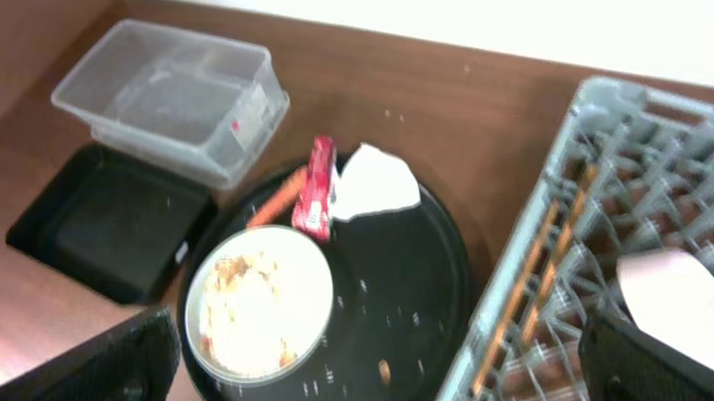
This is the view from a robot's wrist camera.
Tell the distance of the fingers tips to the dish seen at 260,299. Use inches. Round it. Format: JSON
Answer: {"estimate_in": 18}
